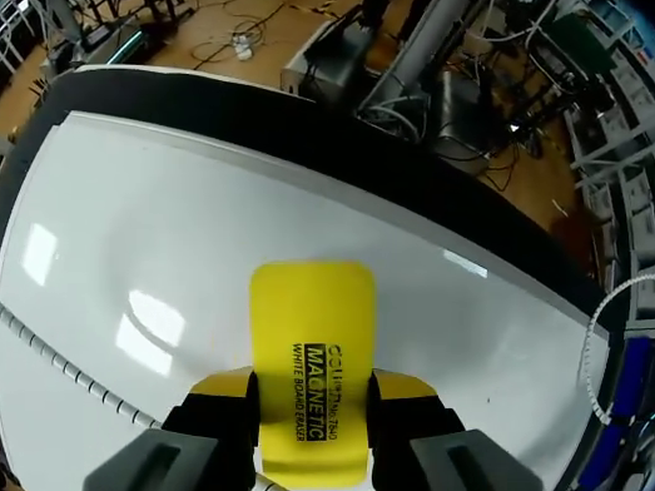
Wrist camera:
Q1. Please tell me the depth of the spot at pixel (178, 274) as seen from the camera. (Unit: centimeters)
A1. Roughly 16 centimeters.

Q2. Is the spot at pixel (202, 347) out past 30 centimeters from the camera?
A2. no

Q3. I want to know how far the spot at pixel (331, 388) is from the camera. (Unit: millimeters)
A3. I'd estimate 86 millimeters.

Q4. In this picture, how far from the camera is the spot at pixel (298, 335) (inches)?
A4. That's 4 inches.

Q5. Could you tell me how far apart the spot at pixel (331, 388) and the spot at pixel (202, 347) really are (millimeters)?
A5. It comes to 106 millimeters.

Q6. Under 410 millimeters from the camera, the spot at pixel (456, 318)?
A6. yes

